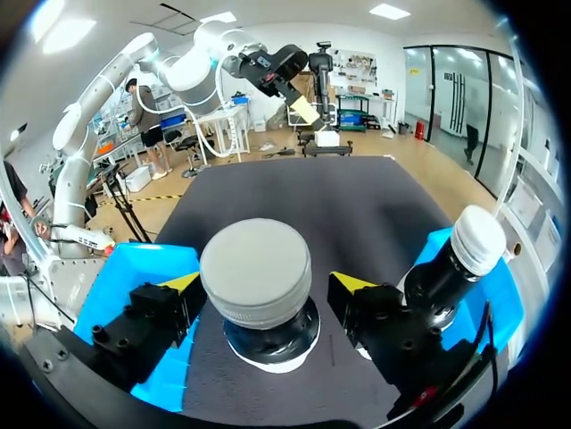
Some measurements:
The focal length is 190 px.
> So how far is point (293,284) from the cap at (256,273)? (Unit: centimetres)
1.4 centimetres
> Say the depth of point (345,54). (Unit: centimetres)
282.7 centimetres
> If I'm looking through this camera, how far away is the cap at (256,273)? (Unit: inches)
2.6 inches
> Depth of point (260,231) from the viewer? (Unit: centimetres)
7.8 centimetres
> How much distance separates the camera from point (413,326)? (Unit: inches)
1.7 inches
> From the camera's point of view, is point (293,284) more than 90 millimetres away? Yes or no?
No
